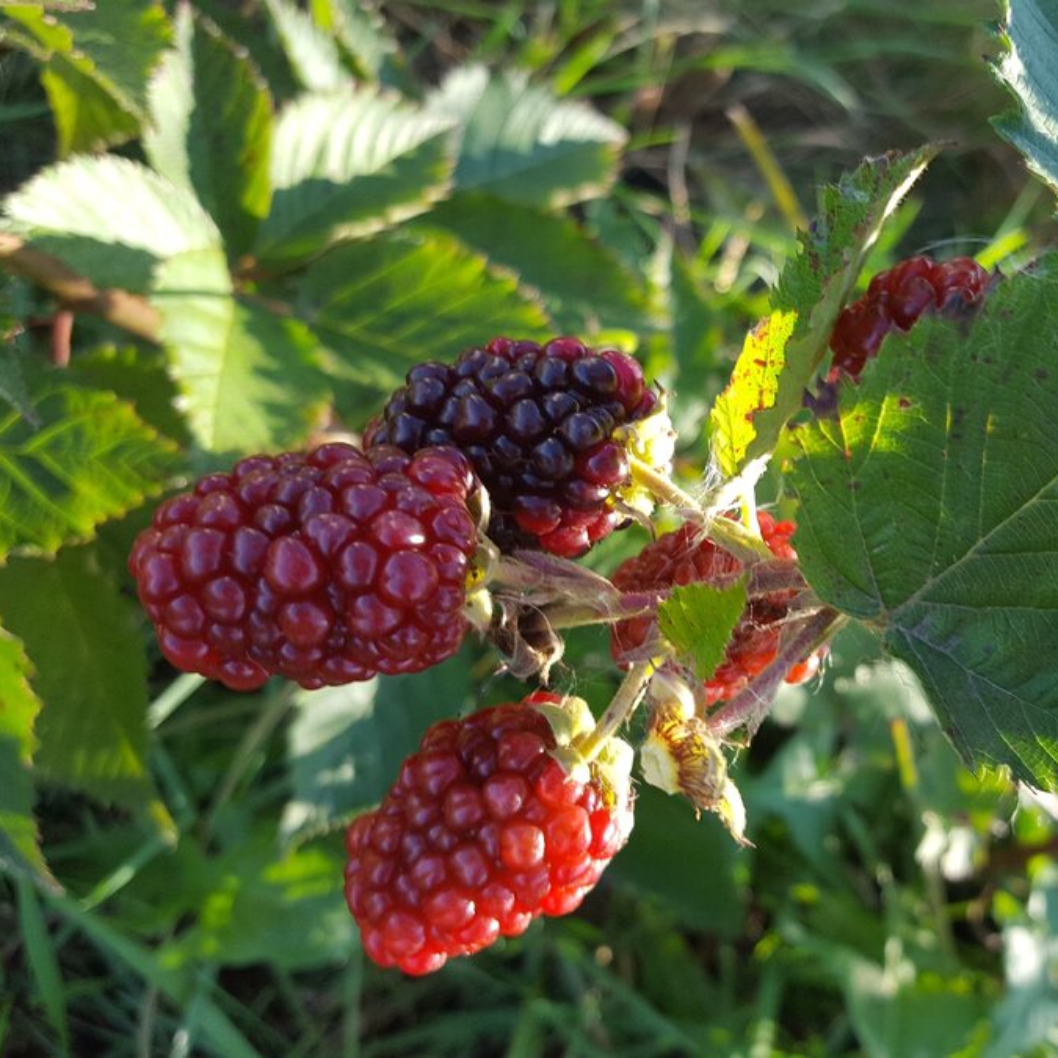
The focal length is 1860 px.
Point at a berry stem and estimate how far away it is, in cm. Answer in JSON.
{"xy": [699, 516], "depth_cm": 13.9}
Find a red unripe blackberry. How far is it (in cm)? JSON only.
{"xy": [312, 565], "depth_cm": 12.8}
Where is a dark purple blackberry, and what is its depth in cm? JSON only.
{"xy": [529, 431], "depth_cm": 13.9}
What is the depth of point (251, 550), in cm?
12.9
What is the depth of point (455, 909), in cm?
13.8
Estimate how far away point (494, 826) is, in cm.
13.6
